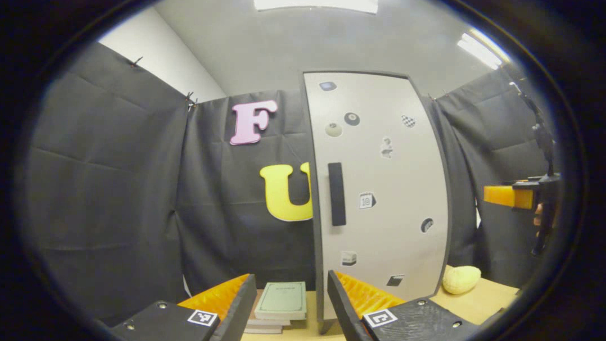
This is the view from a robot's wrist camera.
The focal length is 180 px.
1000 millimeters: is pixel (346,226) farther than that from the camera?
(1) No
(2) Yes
(1) No
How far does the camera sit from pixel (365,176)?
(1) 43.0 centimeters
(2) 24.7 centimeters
(1) 43.0 centimeters
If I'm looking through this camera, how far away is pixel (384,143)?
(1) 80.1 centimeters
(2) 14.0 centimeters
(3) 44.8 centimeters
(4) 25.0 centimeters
(3) 44.8 centimeters
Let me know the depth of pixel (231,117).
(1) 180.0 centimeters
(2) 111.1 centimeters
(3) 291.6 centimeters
(2) 111.1 centimeters
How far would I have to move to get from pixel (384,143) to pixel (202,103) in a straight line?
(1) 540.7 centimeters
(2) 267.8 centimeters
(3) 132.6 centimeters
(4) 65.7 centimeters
(3) 132.6 centimeters
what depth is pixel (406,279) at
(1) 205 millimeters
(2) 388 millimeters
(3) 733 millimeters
(2) 388 millimeters
